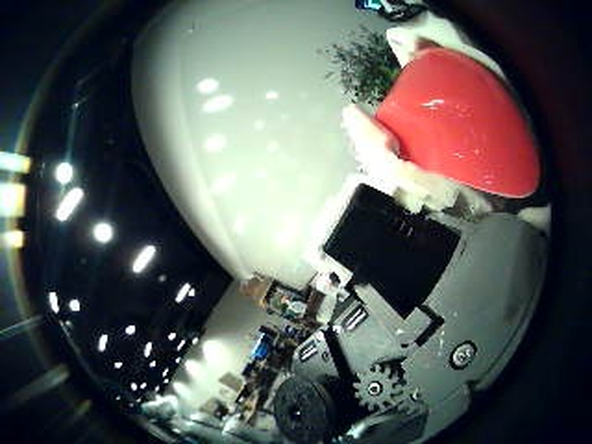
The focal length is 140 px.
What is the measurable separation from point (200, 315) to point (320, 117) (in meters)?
6.836

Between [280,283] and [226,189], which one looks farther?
[280,283]

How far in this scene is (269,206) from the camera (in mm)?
1005

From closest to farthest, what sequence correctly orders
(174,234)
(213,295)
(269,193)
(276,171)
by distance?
1. (276,171)
2. (269,193)
3. (174,234)
4. (213,295)

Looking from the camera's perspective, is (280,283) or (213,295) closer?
(280,283)

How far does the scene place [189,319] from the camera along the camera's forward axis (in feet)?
11.910

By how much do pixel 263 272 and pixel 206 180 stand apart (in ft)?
5.579

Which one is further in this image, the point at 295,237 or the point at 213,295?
the point at 213,295

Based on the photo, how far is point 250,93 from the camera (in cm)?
48.5

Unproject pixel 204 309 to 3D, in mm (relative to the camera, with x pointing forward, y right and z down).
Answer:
(4405, -3600, 3654)

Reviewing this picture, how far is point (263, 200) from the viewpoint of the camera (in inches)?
39.05

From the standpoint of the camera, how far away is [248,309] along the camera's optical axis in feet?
16.275

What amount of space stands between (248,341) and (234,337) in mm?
610

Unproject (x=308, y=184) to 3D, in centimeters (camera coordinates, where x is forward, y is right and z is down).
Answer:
(73.3, 7.6, -18.8)

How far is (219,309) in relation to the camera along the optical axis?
15.848ft

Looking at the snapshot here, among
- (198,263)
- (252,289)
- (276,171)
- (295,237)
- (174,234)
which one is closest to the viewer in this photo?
(276,171)

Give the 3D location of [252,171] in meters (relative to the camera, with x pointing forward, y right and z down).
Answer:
(0.837, -0.259, -0.304)

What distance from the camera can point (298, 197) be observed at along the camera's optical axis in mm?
826

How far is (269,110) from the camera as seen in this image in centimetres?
52.2

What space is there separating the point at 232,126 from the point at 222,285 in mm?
6346

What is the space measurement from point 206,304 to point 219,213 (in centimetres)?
532.1

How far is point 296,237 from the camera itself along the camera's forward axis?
1.127m

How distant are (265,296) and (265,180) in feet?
6.988
